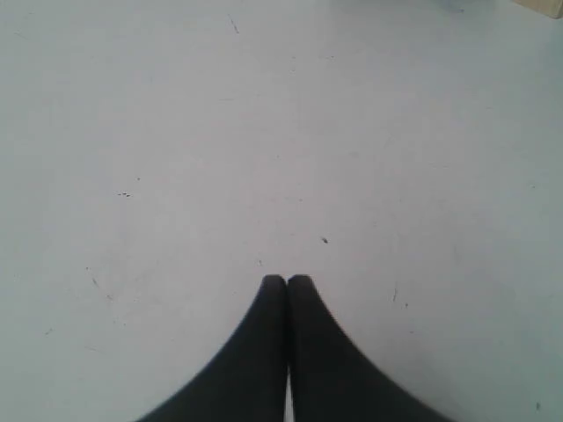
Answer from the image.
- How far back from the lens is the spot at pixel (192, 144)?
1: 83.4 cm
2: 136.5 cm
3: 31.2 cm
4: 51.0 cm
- 3
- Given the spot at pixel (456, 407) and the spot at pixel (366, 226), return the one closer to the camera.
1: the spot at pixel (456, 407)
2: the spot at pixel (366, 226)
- 1
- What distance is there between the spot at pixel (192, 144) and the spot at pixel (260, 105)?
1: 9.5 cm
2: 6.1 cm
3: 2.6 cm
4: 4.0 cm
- 2
